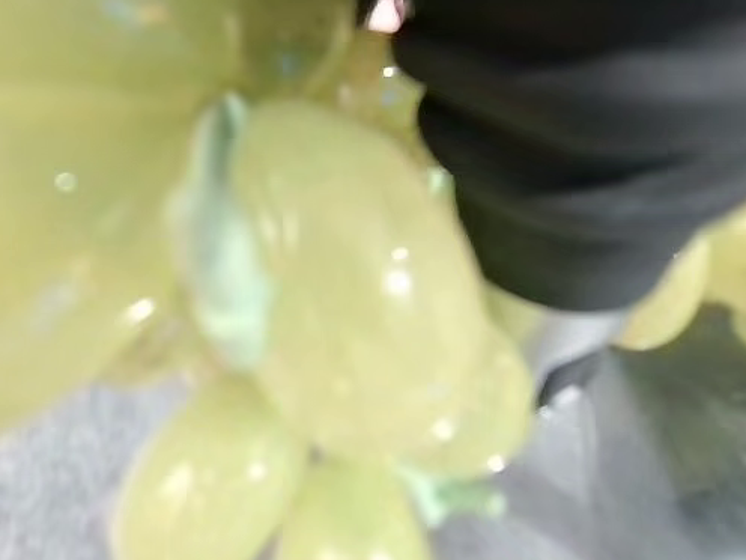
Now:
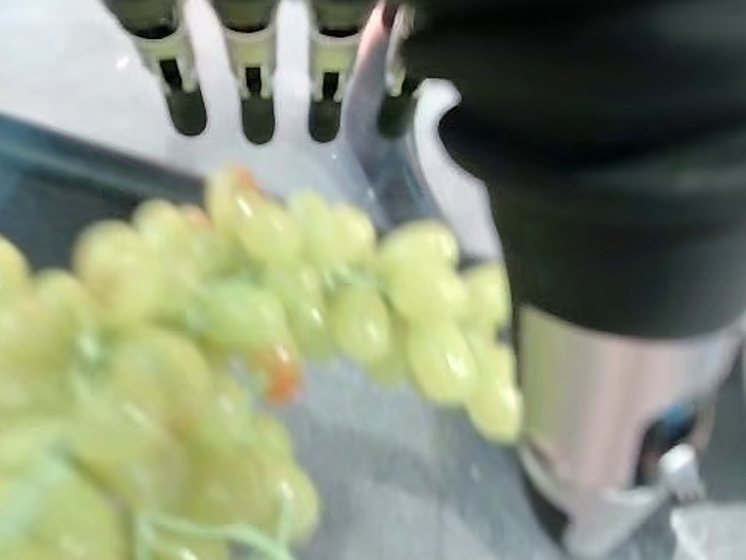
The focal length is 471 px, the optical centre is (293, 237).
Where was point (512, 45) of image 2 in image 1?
on the gripper
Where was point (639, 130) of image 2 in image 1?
on the gripper
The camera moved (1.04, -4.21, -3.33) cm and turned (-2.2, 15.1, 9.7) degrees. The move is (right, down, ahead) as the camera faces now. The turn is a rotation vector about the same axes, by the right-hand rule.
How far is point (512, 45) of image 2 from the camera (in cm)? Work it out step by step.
Match in image 1: it moves with the camera, so can't triangulate
Depth: about 4.8 cm
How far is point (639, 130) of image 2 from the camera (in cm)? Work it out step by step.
Match in image 1: it moves with the camera, so can't triangulate
Depth: about 4.2 cm
